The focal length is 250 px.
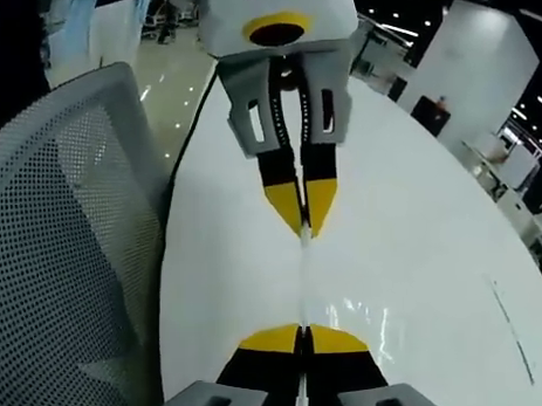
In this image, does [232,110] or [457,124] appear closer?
[232,110]

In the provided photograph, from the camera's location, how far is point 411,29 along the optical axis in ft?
10.907

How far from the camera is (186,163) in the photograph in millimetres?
331

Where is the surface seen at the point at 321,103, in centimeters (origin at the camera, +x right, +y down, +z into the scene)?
(3.0, -6.2, 14.3)

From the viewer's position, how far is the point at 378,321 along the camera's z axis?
23.8cm

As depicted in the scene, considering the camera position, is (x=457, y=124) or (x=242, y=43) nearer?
(x=242, y=43)

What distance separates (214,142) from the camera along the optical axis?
0.388 m

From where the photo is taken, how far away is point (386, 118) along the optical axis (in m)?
0.942

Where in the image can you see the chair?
(32, 256)

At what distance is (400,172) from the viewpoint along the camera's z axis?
0.554 metres

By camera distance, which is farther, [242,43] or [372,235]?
[372,235]

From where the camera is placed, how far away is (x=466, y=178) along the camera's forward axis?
827 mm

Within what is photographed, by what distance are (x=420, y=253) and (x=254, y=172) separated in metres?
0.298

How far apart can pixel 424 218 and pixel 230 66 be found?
0.464m

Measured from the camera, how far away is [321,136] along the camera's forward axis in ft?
0.497

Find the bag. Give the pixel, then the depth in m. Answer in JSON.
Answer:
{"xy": [303, 280], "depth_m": 0.254}

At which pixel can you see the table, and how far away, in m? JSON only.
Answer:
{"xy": [418, 280], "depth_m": 0.301}

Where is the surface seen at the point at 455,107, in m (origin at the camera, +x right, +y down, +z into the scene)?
(1.749, -0.952, 1.770)

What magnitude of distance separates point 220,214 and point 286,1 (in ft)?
0.784

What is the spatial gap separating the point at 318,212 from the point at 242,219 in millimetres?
138
